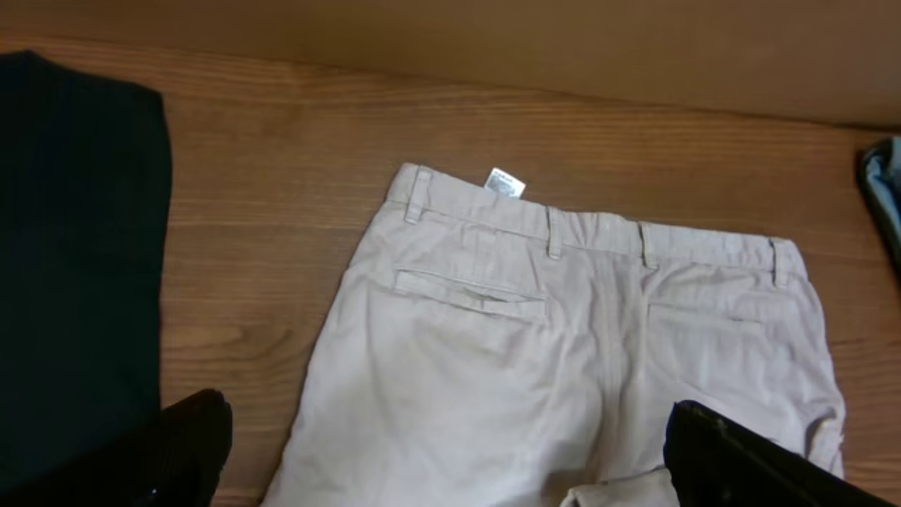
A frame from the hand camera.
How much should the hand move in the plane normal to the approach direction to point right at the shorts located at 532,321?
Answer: Right 0.075 m, then down 0.173 m
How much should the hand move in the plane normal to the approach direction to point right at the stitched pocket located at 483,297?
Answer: Right 0.029 m, then down 0.151 m
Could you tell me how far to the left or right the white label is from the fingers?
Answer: Right 0.049 m
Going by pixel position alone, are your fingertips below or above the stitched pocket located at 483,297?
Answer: Below
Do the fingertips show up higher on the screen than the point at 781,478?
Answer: Yes
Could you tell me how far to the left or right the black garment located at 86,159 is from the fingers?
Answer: Left 0.300 m
